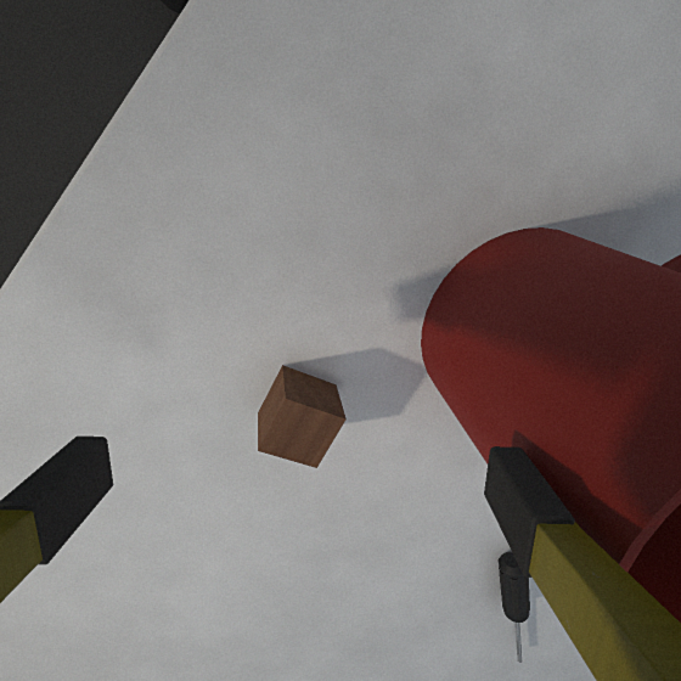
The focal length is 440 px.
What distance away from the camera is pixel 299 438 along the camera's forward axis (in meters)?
0.167

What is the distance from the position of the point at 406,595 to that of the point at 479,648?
0.088m

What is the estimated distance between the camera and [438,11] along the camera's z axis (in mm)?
136

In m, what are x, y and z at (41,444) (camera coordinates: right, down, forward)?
(-0.120, 0.042, 0.179)

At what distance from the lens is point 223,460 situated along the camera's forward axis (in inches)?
7.73

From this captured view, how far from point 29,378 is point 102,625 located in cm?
14.8

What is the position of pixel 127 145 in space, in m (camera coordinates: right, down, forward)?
(-0.066, -0.061, 0.138)

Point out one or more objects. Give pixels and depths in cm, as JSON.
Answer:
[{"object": "block", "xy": [299, 417], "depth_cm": 16.3}, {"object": "mug", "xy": [574, 383], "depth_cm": 10.3}, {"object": "screwdriver", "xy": [515, 595], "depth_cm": 25.0}]

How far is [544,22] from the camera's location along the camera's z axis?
0.142m

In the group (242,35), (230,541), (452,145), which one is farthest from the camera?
(230,541)

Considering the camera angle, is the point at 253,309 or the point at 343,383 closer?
the point at 253,309

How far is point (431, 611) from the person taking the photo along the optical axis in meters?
0.270

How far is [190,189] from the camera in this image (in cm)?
14.7

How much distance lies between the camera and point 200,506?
20.6 cm

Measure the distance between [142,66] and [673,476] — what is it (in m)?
0.939

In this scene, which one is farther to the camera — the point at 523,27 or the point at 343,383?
the point at 343,383

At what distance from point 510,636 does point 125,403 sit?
11.39 inches

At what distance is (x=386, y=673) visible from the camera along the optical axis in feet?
0.957
